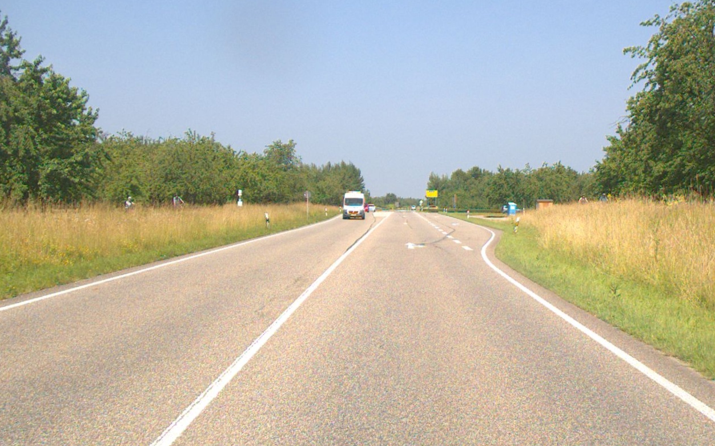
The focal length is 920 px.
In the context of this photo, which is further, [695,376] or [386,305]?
[386,305]

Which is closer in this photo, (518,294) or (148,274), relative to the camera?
(518,294)

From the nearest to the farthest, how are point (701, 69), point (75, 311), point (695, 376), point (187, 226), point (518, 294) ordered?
point (695, 376)
point (75, 311)
point (518, 294)
point (187, 226)
point (701, 69)

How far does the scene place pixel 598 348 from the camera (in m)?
10.0

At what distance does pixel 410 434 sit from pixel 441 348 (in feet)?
12.0

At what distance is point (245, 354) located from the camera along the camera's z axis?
9467 millimetres

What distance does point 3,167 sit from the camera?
141 feet

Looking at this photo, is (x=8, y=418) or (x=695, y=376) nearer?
(x=8, y=418)

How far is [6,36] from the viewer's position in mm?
43271

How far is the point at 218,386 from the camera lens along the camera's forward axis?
308 inches

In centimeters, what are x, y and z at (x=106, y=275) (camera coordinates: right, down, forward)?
(-511, 102, 1926)

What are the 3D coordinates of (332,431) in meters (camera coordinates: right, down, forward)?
(-0.16, 1.33, 6.23)

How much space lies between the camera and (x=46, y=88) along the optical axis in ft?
139

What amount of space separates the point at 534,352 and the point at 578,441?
12.4ft

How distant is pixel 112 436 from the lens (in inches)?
248

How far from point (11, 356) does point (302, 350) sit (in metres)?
2.86

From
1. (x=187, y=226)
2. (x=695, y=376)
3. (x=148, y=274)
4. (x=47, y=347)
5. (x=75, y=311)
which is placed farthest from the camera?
(x=187, y=226)

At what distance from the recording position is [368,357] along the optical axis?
30.8 feet

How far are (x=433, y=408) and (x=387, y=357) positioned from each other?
2.37 m

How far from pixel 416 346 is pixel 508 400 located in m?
2.72

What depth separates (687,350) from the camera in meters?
9.42

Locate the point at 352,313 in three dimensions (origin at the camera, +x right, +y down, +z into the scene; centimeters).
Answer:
(-6, 122, 1310)

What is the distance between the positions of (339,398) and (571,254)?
66.1 feet
